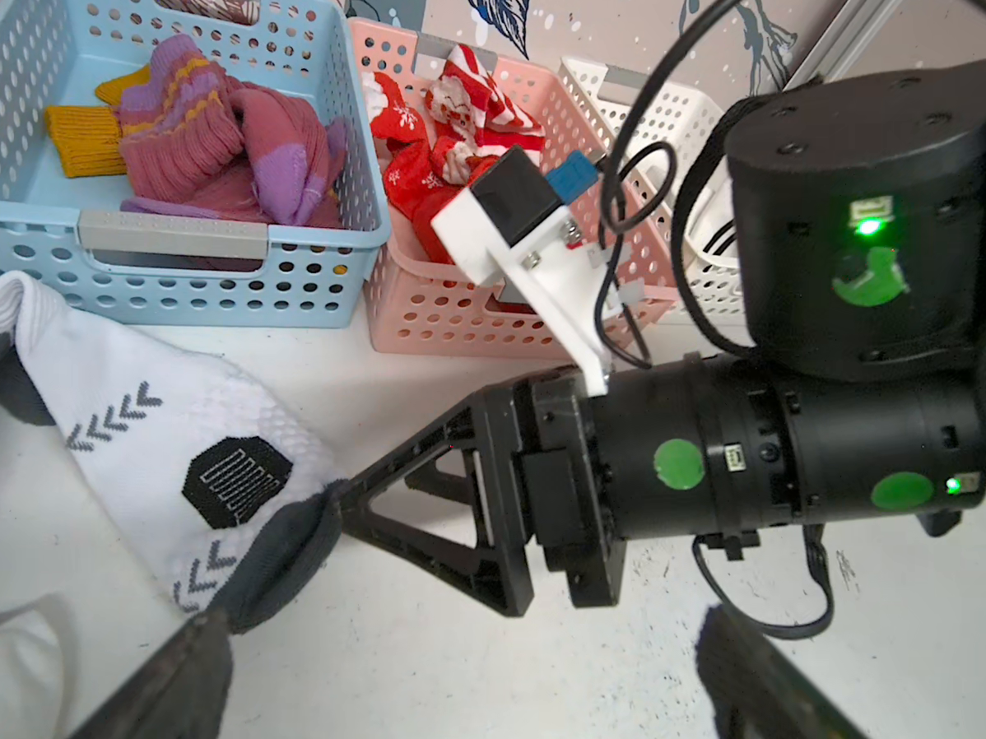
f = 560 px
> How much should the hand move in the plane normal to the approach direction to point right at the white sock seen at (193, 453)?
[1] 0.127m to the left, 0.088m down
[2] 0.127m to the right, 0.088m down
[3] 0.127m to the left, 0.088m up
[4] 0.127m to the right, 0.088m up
[1] 0.127m to the left, 0.088m down
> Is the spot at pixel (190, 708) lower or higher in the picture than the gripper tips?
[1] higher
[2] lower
[2] lower
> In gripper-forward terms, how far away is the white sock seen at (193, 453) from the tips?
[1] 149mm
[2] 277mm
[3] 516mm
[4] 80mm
[1] 149mm
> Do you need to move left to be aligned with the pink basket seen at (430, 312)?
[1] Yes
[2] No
[1] Yes
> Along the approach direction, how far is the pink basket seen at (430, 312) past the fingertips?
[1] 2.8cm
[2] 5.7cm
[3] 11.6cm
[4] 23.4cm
[4] 23.4cm
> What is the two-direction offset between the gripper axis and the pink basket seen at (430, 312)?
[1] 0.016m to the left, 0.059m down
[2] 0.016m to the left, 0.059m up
[1] 0.016m to the left, 0.059m down
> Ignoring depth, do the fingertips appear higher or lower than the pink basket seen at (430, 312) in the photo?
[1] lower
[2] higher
[1] lower
